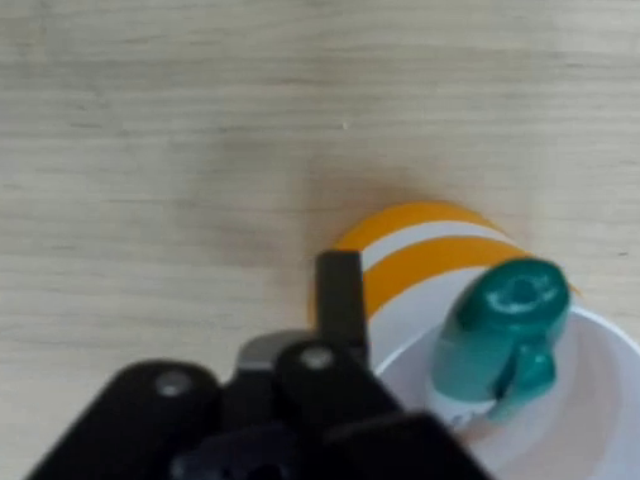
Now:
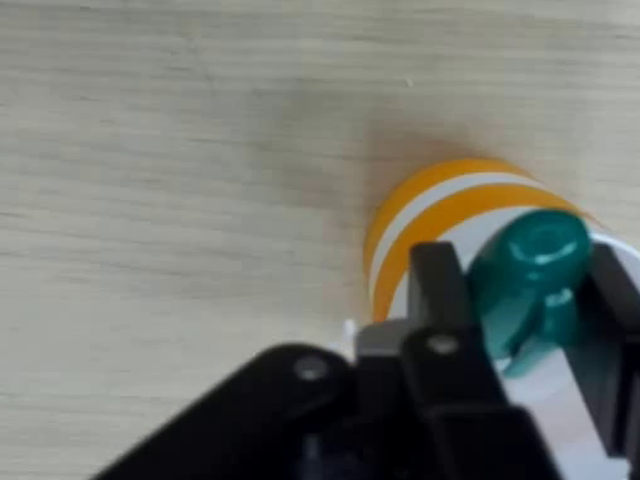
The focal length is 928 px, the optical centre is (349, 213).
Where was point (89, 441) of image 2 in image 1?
out of view
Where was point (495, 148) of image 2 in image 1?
[442, 191]
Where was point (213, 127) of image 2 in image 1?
[130, 186]
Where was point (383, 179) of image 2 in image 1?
[323, 231]
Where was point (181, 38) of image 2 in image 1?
[89, 91]
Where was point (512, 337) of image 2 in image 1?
moved
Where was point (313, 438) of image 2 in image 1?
on the gripper
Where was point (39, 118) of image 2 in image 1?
out of view
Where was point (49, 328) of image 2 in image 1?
out of view
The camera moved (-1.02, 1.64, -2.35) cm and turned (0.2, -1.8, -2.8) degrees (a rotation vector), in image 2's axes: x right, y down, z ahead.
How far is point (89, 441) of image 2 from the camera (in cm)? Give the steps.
In image 1: out of view, so can't triangulate
Estimated depth ≈ 29.6 cm
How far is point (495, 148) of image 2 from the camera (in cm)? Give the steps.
In image 1: (442, 191)
Lens distortion: small
Corrected for the turn = (442, 191) rotated by (-0.2, 1.8, 2.8) degrees = (472, 199)
Disparity in y = 199 − 148 = 51 px
Pixels from centre = 199 − 213 = -14 px
Depth = (focal length × move down − pixels from centre × move ahead) ÷ disparity = (928 × 1.64 − (-14) × (-2.35)) ÷ 51 = (1521.92 − 32.9) ÷ 51 = 1489.02 ÷ 51 = 29.2 cm
